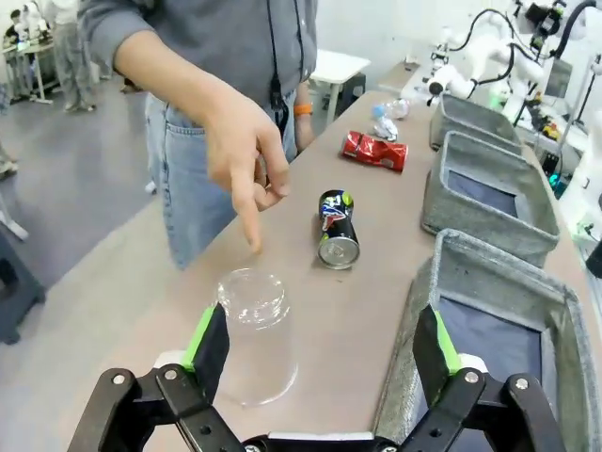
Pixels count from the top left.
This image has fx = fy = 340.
Operator: Give the depth of point 433,341 relative to the camera.
Robot: approximately 11.5 cm
Operator: Along the viewing direction, how far away is point 360,380?
Robot: approximately 30.9 cm
Operator: Estimate the real-world distance between point 293,63 and point 222,85.
Robot: approximately 26.2 cm
Operator: Of point 293,63 and point 222,85, which sits deeper in the scene?
Robot: point 293,63
Operator: Compute the depth of point 530,349 in camera coordinates.
Robot: approximately 34.0 cm
Operator: I want to know how far point 93,308 is from the camera.
Robot: approximately 127.9 cm
Operator: Compute the depth of point 367,430 in camera coordinates.
Robot: approximately 26.8 cm
Operator: Please determine how far apart point 367,430 and point 93,308 are.
Robot: approximately 142.0 cm
